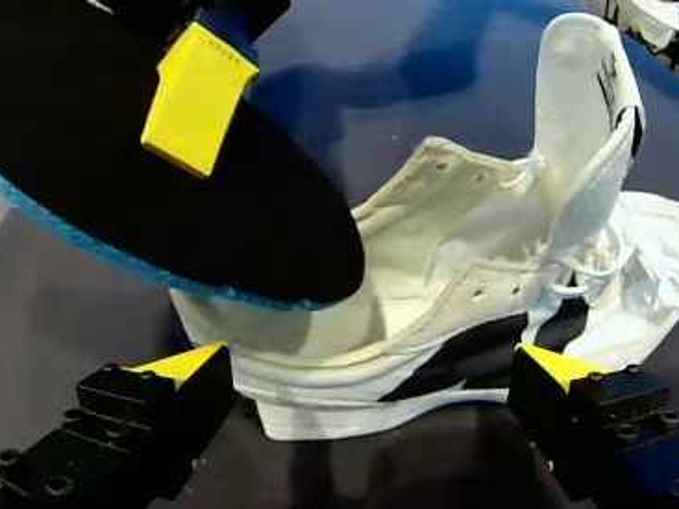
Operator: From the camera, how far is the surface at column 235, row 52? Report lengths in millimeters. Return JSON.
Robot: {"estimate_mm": 101}
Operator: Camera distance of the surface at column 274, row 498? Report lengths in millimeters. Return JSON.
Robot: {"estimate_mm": 183}
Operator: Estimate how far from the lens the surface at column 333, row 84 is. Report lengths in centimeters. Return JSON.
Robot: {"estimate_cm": 42.7}
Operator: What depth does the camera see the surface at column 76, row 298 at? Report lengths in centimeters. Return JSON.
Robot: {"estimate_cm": 30.1}
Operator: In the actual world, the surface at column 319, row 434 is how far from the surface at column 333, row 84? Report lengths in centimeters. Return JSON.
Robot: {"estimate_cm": 37.5}
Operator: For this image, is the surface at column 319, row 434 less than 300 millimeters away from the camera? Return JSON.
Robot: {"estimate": true}
